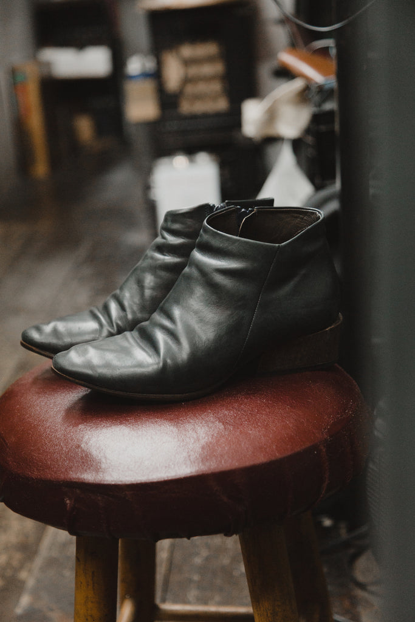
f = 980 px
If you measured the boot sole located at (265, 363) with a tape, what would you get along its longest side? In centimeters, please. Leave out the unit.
25.8
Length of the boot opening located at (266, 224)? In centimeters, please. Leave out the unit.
10.4
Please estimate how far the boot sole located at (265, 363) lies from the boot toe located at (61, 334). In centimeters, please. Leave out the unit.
21.2
